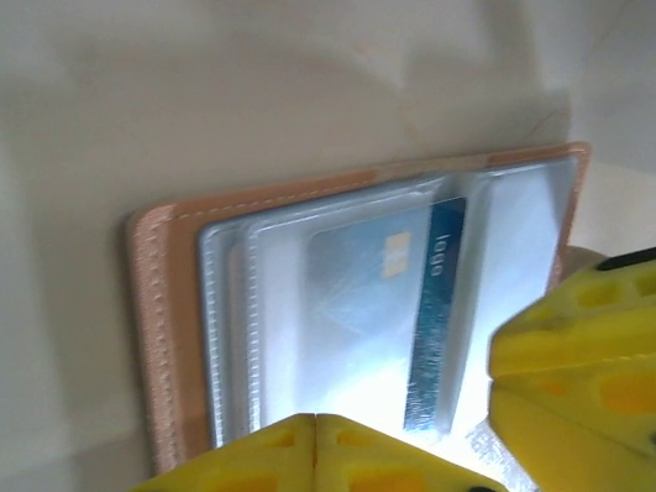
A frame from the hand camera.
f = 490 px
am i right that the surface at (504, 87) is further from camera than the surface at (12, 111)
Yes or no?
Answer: Yes
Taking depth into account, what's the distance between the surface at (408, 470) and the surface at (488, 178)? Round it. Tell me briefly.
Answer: Estimated: 4 inches.
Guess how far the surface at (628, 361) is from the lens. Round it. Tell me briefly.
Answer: About 4 inches.
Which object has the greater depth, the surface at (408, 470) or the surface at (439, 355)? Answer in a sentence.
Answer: The surface at (439, 355) is deeper.
